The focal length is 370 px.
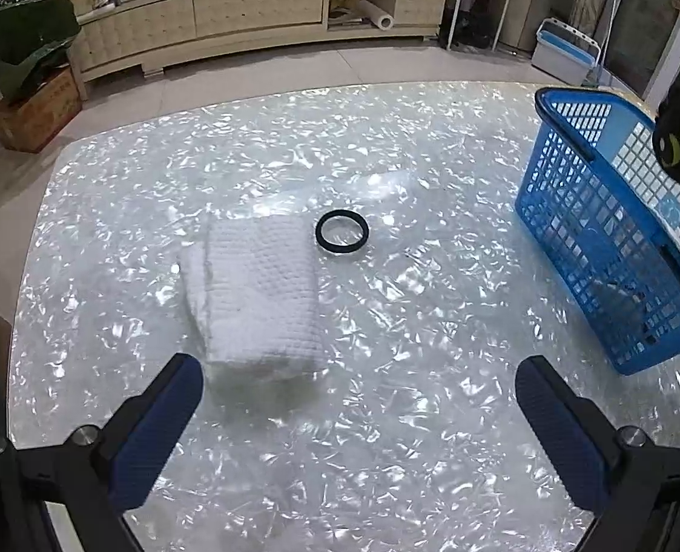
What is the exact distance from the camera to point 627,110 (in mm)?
285

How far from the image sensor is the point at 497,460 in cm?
22.8

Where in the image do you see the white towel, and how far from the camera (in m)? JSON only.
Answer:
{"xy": [260, 296], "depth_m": 0.257}

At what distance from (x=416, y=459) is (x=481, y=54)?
1.935 meters

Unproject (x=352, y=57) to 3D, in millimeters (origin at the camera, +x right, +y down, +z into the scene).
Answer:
(47, -928, 1389)

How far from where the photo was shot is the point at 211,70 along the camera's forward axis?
130.1 cm

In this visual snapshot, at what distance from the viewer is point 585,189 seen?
24.1cm

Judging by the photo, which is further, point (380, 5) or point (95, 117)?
point (380, 5)

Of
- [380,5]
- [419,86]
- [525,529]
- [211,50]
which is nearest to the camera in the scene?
[525,529]

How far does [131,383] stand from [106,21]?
58.34 inches

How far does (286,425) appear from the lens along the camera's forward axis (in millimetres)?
240

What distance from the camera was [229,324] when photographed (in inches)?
9.34

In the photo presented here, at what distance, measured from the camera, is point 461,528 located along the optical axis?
202 mm

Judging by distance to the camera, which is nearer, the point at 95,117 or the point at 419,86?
the point at 419,86

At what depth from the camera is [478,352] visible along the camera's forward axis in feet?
0.900

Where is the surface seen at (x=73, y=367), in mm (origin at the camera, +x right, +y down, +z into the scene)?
(-221, 80, 243)

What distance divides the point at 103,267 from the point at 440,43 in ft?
6.047

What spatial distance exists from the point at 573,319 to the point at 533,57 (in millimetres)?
1876
